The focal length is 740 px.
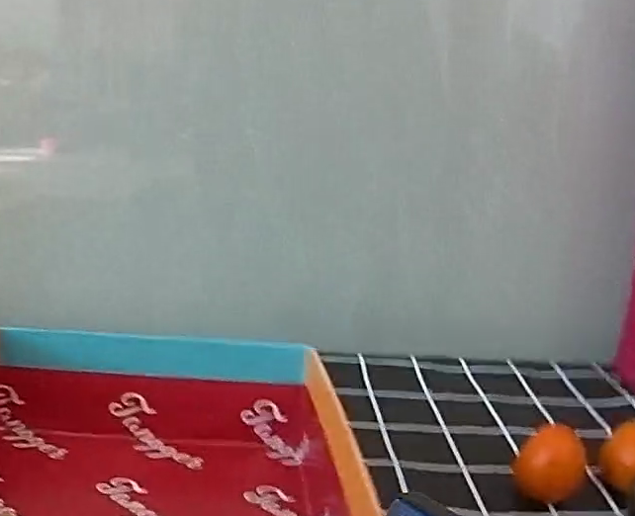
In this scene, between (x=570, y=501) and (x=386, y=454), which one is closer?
(x=570, y=501)

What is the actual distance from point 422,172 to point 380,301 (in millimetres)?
103

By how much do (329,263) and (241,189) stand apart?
8.6 cm

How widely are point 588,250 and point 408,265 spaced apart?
15.4 centimetres

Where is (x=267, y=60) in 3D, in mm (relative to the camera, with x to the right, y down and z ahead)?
(-32, -143, 523)

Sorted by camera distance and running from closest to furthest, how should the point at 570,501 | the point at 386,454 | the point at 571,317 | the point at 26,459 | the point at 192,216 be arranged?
the point at 26,459
the point at 570,501
the point at 386,454
the point at 192,216
the point at 571,317

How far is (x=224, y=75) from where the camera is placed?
0.523 metres

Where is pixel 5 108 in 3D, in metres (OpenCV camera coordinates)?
(-0.228, -0.116, 0.510)

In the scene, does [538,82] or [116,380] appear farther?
[538,82]

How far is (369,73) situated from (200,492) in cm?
33.2

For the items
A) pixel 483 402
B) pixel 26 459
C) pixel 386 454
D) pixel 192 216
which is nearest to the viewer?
pixel 26 459

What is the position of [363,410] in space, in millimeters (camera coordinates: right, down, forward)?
(29, 91, 443)

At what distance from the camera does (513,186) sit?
55.9cm

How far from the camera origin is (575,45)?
0.542m

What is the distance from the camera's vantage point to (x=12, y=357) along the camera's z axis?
0.350 meters

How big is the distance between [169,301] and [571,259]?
32.2 centimetres

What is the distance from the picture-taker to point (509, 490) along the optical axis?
1.191 feet

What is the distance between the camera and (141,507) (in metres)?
0.308

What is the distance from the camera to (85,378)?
360 millimetres

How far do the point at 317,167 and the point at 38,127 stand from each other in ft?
0.685

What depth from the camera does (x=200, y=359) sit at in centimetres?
36.8

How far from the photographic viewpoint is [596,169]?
563 mm

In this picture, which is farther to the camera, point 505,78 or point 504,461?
point 505,78
